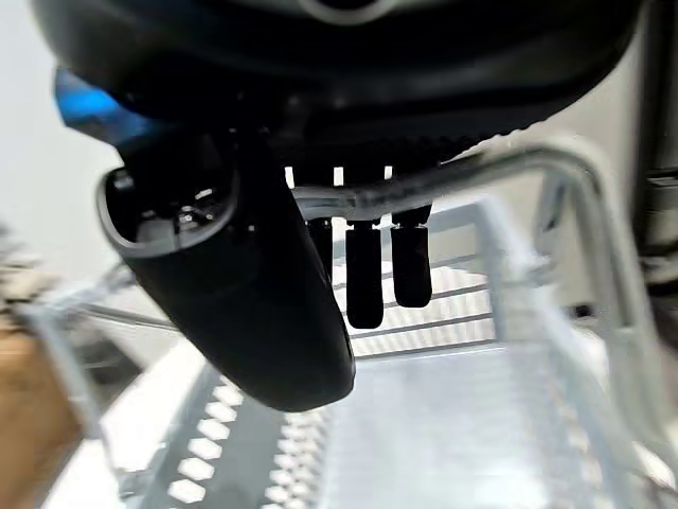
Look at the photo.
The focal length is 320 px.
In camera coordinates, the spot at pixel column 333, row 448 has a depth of 0.390m.
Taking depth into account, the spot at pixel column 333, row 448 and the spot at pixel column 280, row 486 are 0.109m apart.
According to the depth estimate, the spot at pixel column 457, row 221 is 0.310m from the camera.
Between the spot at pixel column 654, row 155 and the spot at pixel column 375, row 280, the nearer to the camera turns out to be the spot at pixel column 375, row 280.
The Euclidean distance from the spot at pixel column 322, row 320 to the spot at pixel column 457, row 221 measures 0.275m.
